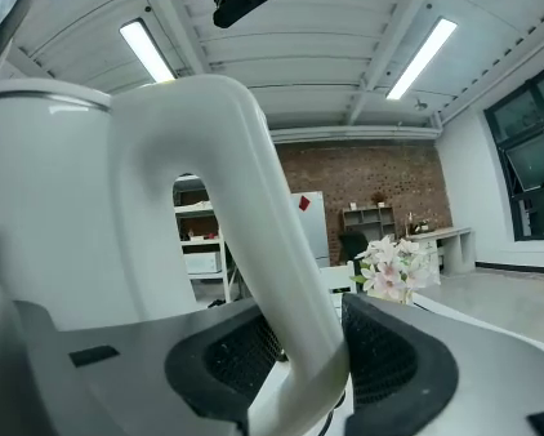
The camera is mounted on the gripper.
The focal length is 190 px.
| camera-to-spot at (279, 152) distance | 3.1 metres |
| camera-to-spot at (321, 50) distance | 1.6 metres |
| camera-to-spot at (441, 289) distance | 1.9 metres |
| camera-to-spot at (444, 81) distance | 1.7 metres |
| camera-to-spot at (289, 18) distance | 1.3 metres |
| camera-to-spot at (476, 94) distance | 1.6 metres |
